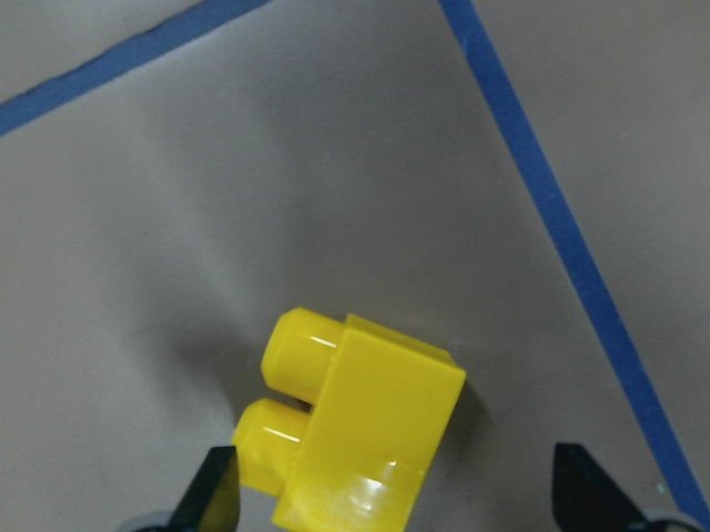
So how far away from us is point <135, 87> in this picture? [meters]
0.161 m
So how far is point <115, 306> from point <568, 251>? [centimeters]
14.8 cm
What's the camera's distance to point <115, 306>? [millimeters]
166 mm
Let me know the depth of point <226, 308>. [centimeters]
16.7 cm
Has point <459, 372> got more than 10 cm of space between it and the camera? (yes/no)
yes
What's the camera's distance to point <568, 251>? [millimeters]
168 mm
